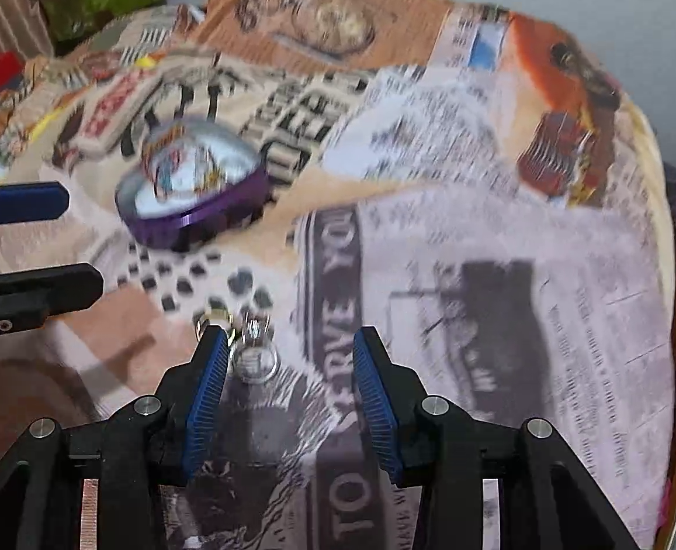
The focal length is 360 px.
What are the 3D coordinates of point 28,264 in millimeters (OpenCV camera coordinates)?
(-216, -3, 186)

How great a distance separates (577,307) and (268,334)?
7.86 inches

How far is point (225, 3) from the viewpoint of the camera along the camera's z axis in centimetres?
41.9

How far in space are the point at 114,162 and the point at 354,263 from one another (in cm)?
22.8

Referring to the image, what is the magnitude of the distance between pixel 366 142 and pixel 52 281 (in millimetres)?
237

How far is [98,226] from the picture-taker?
220 millimetres

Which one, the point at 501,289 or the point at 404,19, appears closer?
the point at 501,289

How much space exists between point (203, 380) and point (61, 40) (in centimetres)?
191.3

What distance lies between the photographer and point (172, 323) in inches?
6.01

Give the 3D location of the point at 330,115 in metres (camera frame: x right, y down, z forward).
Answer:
(-0.003, -0.133, 0.284)

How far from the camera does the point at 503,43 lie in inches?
19.53

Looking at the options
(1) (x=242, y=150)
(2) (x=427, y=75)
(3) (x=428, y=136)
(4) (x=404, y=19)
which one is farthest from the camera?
(4) (x=404, y=19)

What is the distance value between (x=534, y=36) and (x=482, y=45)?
113mm

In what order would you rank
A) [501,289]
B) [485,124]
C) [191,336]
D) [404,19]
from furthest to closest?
1. [404,19]
2. [485,124]
3. [501,289]
4. [191,336]

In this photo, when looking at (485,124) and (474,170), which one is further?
(485,124)

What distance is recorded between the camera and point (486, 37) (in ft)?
1.68

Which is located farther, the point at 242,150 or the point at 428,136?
the point at 428,136

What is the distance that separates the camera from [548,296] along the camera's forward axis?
0.20 m

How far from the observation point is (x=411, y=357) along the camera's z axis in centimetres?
16.3

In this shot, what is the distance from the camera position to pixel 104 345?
139 mm

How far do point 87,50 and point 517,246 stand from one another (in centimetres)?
119.4

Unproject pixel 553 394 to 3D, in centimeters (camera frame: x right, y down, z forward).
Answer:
(12.3, 6.8, 17.0)

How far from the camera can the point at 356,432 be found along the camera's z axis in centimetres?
13.7
